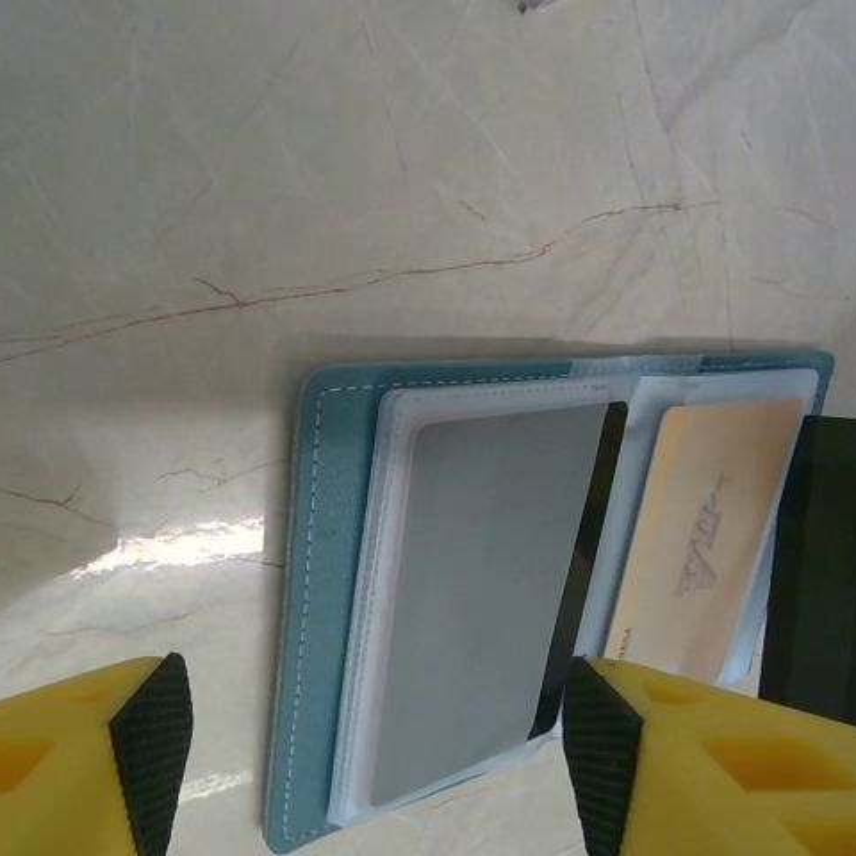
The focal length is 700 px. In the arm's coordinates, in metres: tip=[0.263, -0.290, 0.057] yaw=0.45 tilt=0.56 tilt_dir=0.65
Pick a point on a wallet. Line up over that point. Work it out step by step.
Wallet: pixel (502, 521)
Going straight down, the gripper lands at: (261, 565)
Error right in the image ≈ 0.045 m
Error up in the image ≈ 0.002 m
Image right, in the arm's axes = (cos(yaw), sin(yaw)) = (cos(0.45), sin(0.45)) = (0.900, 0.435)
Image up, in the arm's axes = (-sin(yaw), cos(yaw)) = (-0.435, 0.900)
Move = error right × image right + error up × image up = 0.045 × (0.900, 0.435) + 0.002 × (-0.435, 0.900) = (0.040, 0.021) m
New position = tip + move = (0.263, -0.290) + (0.040, 0.021) = (0.303, -0.269) m
Distance to move = √(0.040² + 0.021²) = 0.045 m
Lined up to begin with (within 0.02 m)? 0.045 ≥ 0.02, so no
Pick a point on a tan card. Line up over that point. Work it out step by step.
Tan card: pixel (721, 459)
Going straight down, the gripper lands at: (261, 565)
Error right in the image ≈ 0.110 m
Error up in the image ≈ 0.001 m
Image right, in the arm's axes = (cos(yaw), sin(yaw)) = (cos(0.45), sin(0.45)) = (0.900, 0.435)
Image up, in the arm's axes = (-sin(yaw), cos(yaw)) = (-0.435, 0.900)
Move = error right × image right + error up × image up = 0.110 × (0.900, 0.435) + 0.001 × (-0.435, 0.900) = (0.099, 0.049) m
New position = tip + move = (0.263, -0.290) + (0.099, 0.049) = (0.362, -0.241) m
Distance to move = √(0.099² + 0.049²) = 0.110 m
Lined up to begin with (within 0.02 m)? 0.110 ≥ 0.02, so no
